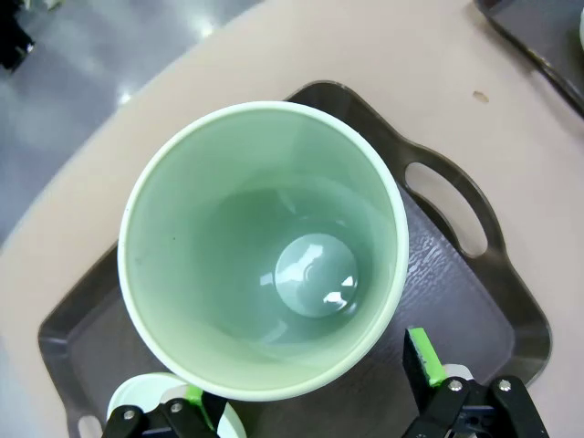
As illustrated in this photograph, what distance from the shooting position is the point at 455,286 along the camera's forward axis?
22.0 cm

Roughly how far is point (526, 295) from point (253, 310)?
18.6 centimetres

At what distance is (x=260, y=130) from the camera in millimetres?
99

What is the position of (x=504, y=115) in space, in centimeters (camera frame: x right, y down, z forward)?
(18.9, -9.6, 24.1)

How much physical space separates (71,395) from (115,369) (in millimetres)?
69

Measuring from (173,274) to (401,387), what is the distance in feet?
0.61

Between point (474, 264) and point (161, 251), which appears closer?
point (161, 251)

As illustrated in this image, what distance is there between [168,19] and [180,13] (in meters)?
0.07

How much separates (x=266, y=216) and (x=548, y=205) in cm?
23.6

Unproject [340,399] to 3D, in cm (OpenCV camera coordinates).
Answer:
(3.6, 12.9, 21.9)

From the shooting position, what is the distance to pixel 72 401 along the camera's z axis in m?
0.25

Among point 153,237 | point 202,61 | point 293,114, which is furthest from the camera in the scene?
point 202,61

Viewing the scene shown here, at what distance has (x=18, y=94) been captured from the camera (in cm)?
169.2

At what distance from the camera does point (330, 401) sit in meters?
0.22

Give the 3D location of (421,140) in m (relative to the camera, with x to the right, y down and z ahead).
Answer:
(0.106, -0.069, 0.252)

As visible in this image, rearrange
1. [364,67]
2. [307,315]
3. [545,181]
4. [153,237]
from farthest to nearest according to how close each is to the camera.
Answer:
[364,67], [545,181], [307,315], [153,237]

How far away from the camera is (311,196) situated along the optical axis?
0.480ft

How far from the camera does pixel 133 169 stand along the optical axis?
0.30 m

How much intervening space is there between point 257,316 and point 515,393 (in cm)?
11.8

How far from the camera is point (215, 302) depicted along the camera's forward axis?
0.428 ft

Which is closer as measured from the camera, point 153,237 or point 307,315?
point 153,237

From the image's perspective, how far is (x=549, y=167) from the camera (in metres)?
0.22

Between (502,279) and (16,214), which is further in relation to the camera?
(16,214)
